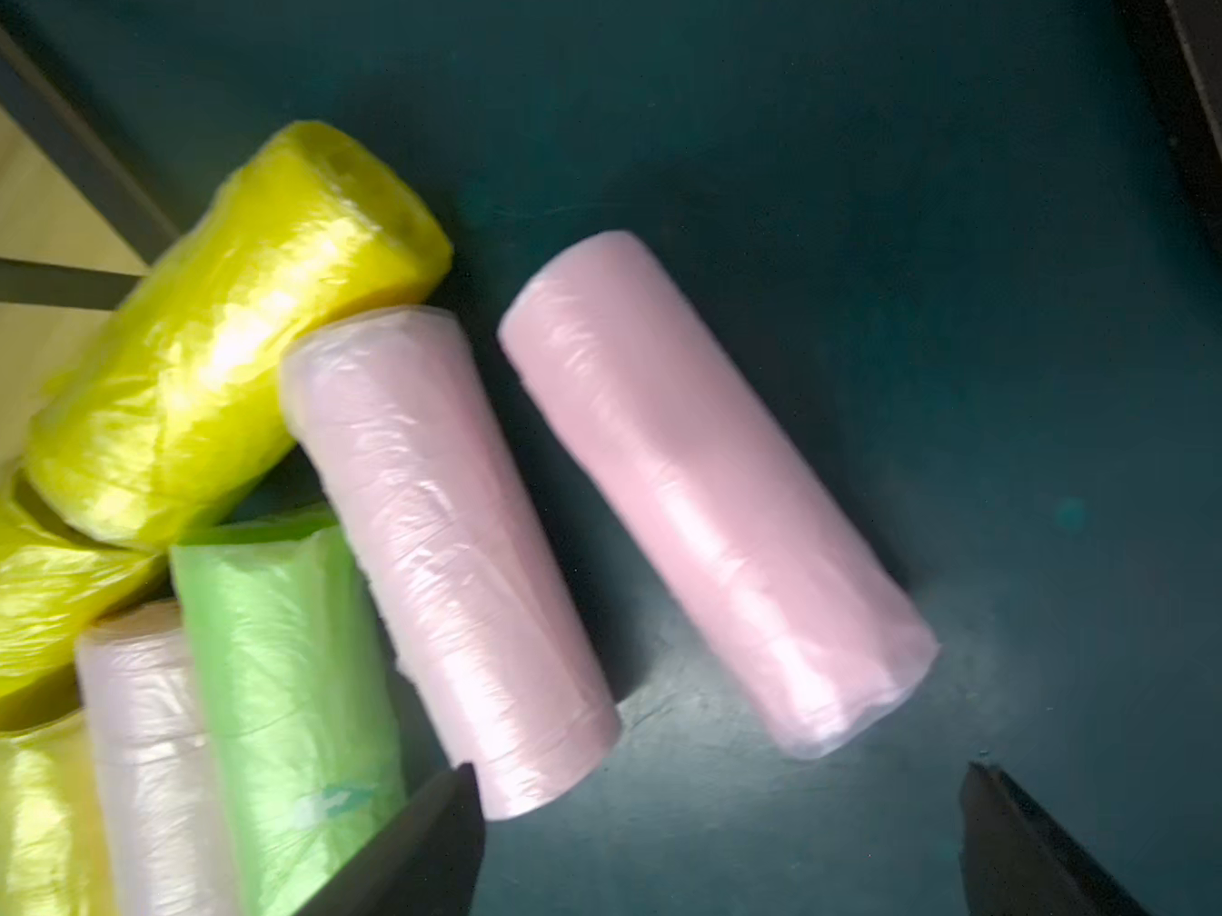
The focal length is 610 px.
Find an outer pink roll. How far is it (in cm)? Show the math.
Pixel: (713, 486)
Edge pixels: (551, 262), (877, 720)
Size in the image = √((877 - 551)² + (720 - 262)²) = 562 px
Actual size ≈ 13.5 cm
Distance = focal length × actual size / size in the image = 610 × 13.5 / 562 = 14.7 cm
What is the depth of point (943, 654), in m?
0.198
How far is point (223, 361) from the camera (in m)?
0.177
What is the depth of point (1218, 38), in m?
0.152
